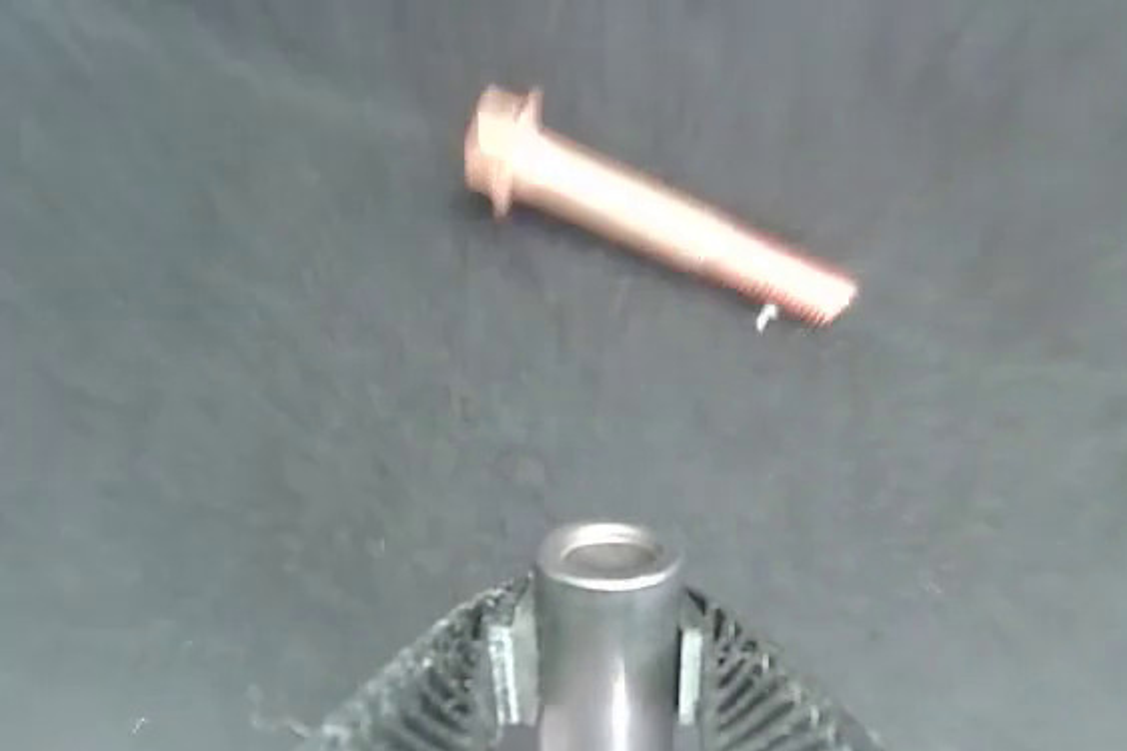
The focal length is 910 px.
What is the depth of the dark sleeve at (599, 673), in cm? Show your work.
Actual span ≈ 1.9 cm
Opposite edges: (537, 673), (677, 673)
Apparent span = 677 - 537 = 140 px
Depth = focal length · actual span / apparent span = 910 · 1.9 / 140 = 12.3 cm
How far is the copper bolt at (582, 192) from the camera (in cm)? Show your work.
Actual span ≈ 7.6 cm
Opposite edges: (467, 124), (795, 318)
Apparent span = √((795 - 467)² + (318 - 124)²) = 381 px
Depth = focal length · actual span / apparent span = 910 · 7.6 / 381 = 18.2 cm
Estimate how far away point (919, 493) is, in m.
0.204
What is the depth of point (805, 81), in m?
0.177
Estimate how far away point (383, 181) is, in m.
0.187
